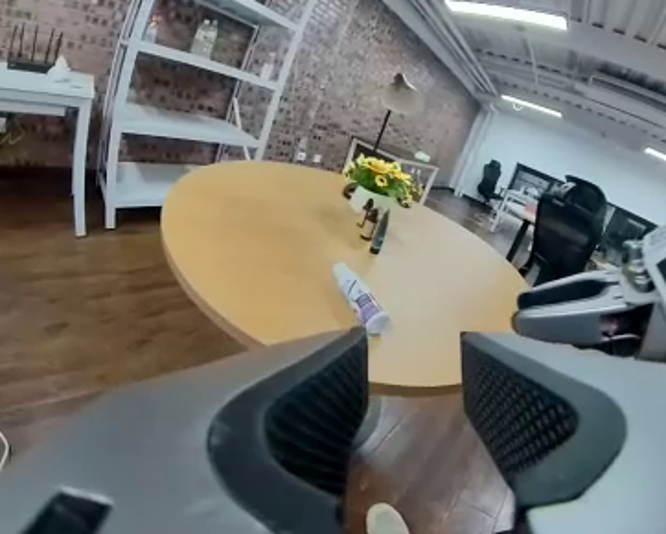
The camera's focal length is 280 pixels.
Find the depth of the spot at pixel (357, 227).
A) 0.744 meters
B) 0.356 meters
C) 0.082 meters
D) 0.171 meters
A) 0.744 meters

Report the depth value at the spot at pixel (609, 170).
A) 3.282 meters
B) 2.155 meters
A) 3.282 meters

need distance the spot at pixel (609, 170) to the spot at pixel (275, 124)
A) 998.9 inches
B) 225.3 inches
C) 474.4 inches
B) 225.3 inches

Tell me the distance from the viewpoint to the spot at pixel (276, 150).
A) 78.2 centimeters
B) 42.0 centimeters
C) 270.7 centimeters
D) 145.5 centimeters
C) 270.7 centimeters

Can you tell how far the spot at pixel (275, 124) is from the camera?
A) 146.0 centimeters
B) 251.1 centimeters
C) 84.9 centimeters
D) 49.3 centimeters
B) 251.1 centimeters

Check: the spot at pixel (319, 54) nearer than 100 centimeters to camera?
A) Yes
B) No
B) No

